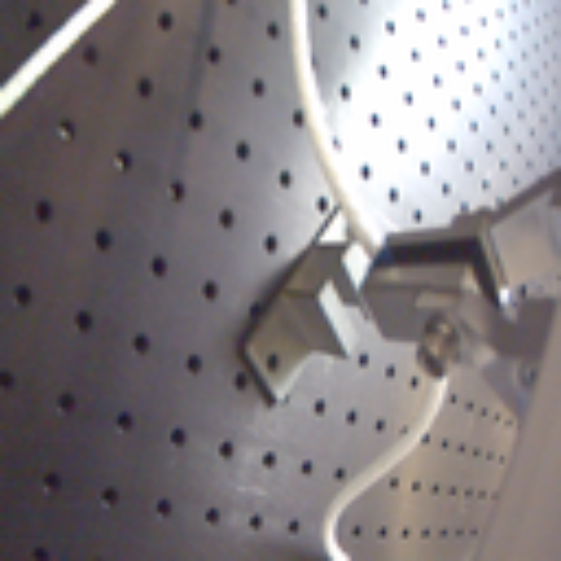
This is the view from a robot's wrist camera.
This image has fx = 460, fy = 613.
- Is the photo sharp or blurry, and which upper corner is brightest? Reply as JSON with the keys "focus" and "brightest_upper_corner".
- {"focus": "blurry", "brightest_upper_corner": "right"}
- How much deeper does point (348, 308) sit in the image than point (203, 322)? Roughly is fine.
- 50 mm
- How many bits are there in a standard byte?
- Eight bits
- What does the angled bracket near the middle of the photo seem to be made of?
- Grey metal
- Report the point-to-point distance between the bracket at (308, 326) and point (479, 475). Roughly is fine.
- 217 mm
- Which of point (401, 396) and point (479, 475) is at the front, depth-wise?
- point (401, 396)
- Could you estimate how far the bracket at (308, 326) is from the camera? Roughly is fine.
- 210 mm
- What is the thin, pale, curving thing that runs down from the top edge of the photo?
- It looks like a white cable.
